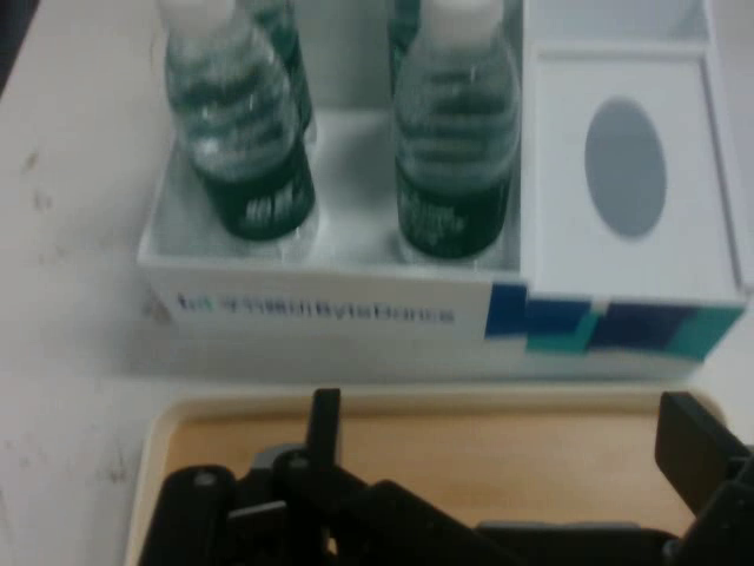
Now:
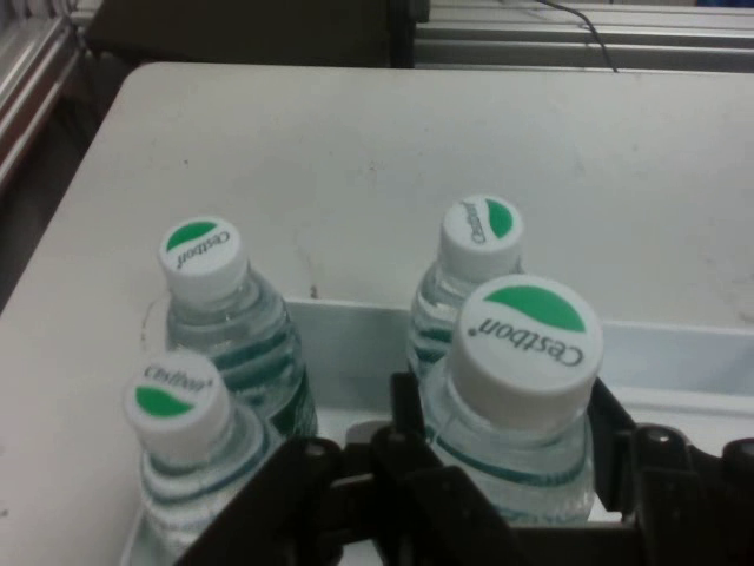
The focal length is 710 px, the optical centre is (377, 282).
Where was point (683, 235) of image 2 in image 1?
out of view
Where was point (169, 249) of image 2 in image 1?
out of view
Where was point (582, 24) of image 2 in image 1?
out of view
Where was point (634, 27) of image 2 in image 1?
out of view
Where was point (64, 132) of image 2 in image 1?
out of view
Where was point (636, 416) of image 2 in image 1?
[583, 68]
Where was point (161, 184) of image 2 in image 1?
out of view
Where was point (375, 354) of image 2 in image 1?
[359, 54]
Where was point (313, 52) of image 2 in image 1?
out of view
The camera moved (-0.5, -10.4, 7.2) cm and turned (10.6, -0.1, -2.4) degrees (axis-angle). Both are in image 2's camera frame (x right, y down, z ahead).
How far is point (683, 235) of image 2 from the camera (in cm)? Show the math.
Match in image 1: out of view, so can't triangulate
Depth by eye ≈ 51.7 cm
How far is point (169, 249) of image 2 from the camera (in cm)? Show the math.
Match in image 1: out of view, so can't triangulate
Depth by eye ≈ 27.3 cm
